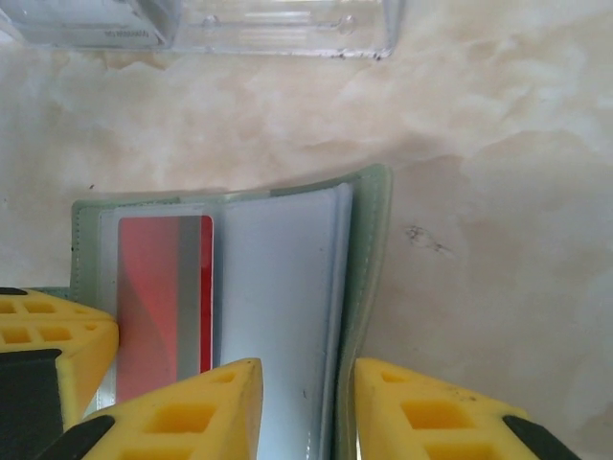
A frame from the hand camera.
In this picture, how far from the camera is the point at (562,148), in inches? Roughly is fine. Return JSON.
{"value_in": 5}
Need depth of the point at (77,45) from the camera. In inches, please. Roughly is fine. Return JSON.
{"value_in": 7}
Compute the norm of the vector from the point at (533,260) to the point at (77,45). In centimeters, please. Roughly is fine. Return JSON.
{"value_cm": 22}
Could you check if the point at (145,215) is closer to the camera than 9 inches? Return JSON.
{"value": true}
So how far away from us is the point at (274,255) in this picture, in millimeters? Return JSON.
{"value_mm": 131}
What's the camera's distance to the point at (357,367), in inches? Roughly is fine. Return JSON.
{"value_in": 3}
